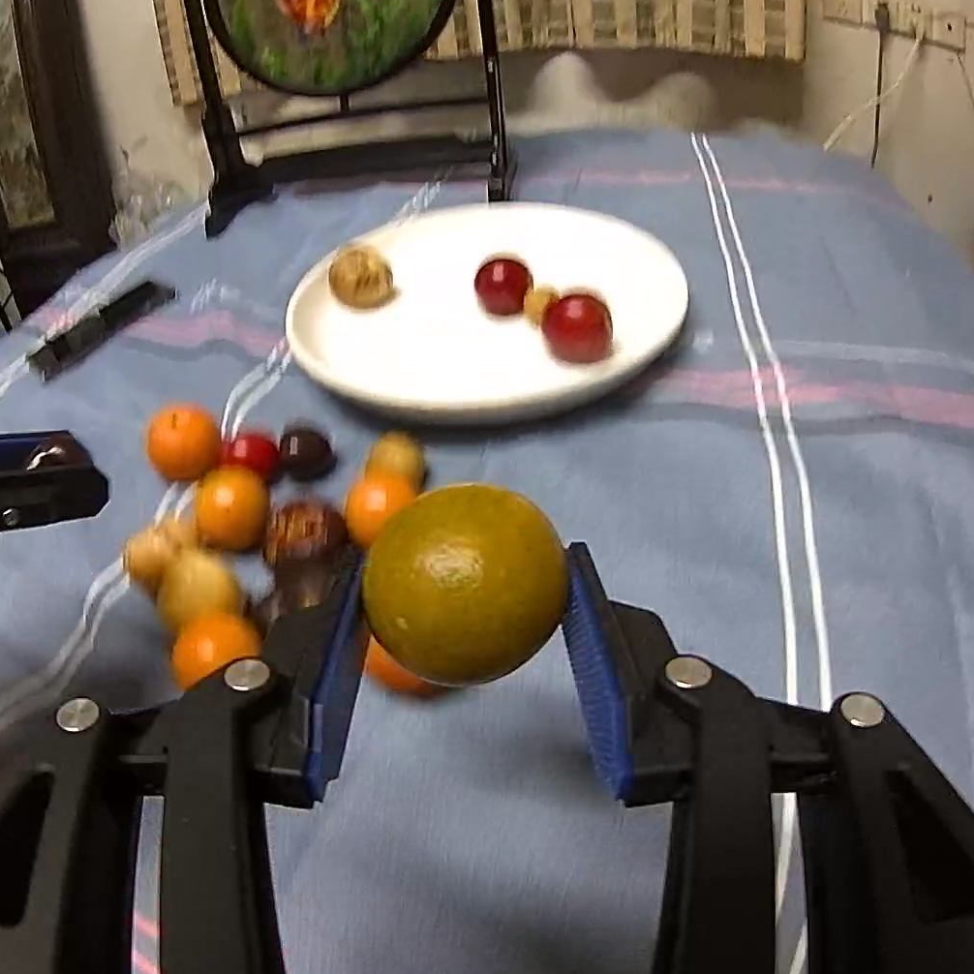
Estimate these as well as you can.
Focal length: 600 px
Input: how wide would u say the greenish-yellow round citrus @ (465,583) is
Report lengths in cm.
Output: Roughly 3.8 centimetres
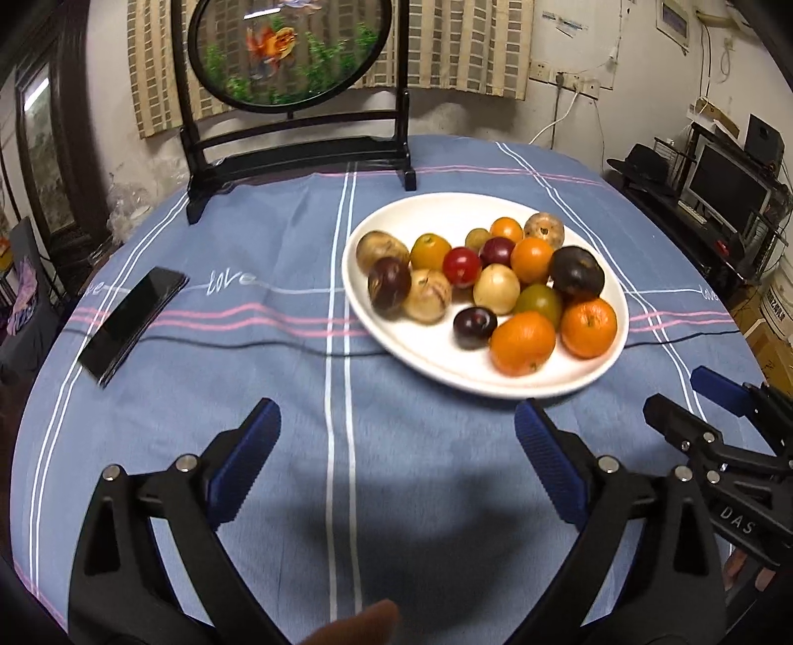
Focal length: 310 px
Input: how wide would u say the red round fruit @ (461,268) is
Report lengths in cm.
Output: Roughly 2.9 centimetres
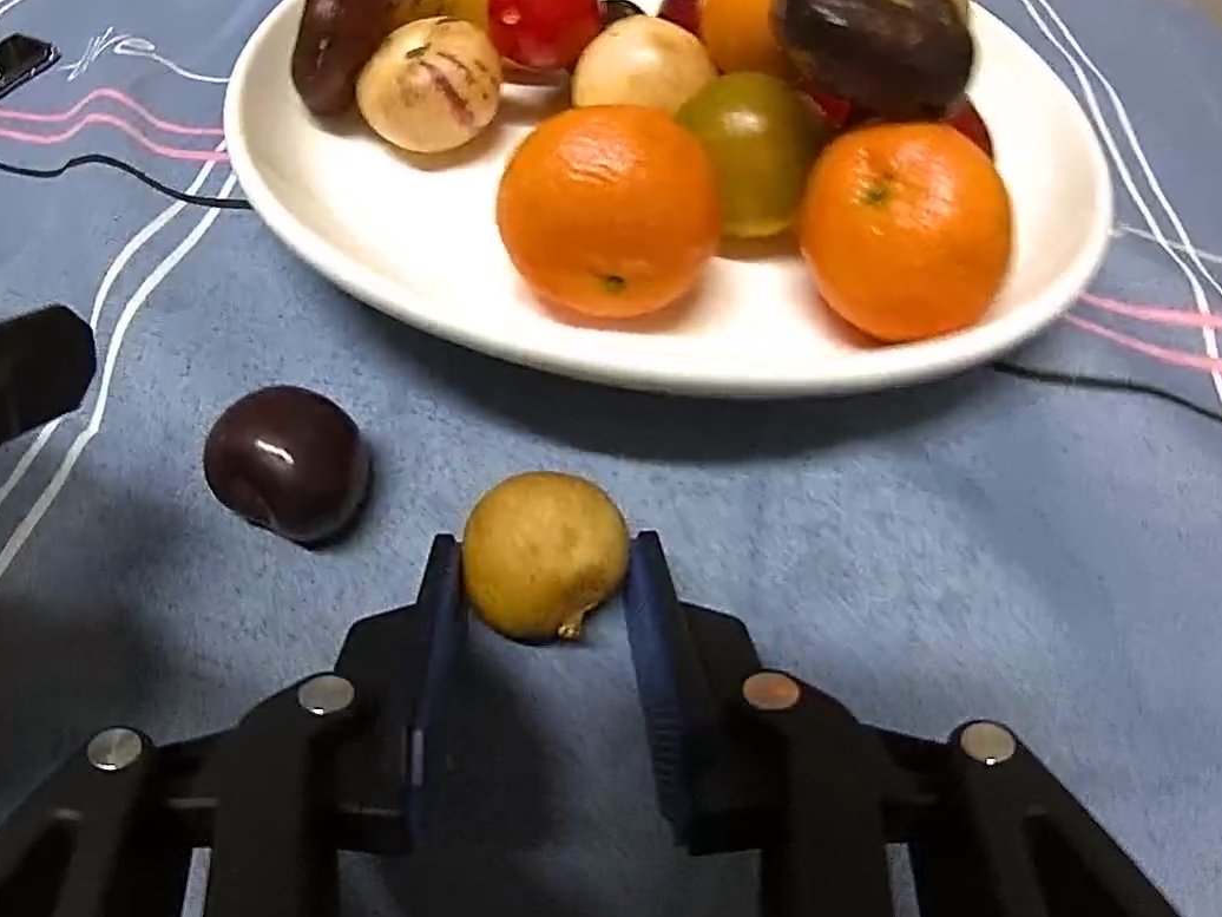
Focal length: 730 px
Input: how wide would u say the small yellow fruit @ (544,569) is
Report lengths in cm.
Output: Roughly 2.6 centimetres
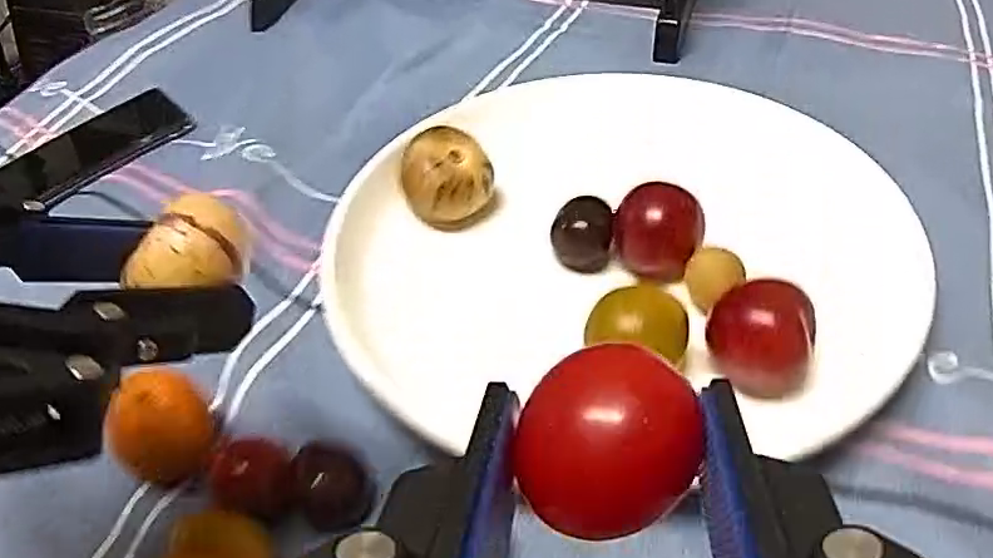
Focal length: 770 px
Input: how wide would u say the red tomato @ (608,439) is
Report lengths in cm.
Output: Roughly 2.7 centimetres
